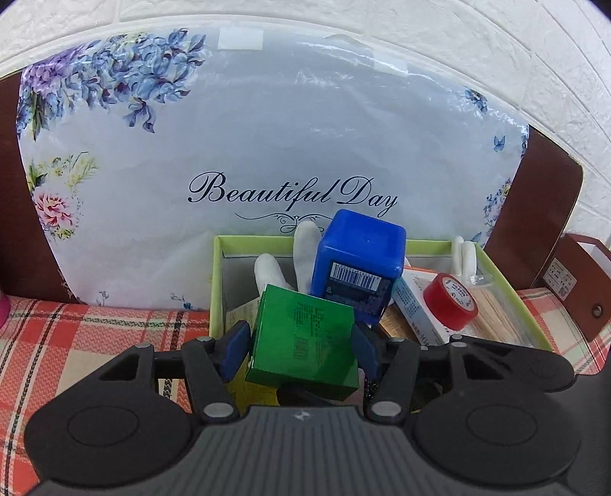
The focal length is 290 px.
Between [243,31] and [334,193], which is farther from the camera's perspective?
[334,193]

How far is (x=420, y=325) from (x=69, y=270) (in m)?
0.327

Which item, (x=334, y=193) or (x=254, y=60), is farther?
(x=334, y=193)

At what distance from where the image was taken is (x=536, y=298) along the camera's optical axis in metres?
0.360

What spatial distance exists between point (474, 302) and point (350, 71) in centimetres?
20.2

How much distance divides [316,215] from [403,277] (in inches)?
3.43

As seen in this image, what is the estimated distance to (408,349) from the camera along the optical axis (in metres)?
0.095

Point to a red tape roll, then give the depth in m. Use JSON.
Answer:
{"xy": [451, 301], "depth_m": 0.186}

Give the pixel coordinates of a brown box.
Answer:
[580, 282]

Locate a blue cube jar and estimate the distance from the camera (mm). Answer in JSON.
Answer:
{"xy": [359, 263], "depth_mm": 165}

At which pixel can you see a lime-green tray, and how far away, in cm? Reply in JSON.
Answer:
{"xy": [217, 282], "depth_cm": 19.0}

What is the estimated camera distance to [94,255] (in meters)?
0.214

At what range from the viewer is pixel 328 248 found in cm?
16.8

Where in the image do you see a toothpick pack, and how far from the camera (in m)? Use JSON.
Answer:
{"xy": [496, 312], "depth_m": 0.216}

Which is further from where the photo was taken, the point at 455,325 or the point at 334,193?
the point at 334,193

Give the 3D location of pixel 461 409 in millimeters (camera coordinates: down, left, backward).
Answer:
(37, -39, -54)

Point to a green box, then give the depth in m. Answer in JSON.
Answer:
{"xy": [305, 336], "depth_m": 0.141}

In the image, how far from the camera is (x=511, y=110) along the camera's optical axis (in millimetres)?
205

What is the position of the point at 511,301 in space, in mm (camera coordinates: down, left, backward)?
(43, -210, -225)

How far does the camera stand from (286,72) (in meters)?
0.160

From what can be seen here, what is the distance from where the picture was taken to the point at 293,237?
0.779 feet

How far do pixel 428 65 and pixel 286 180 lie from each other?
0.522 feet

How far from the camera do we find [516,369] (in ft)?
0.221
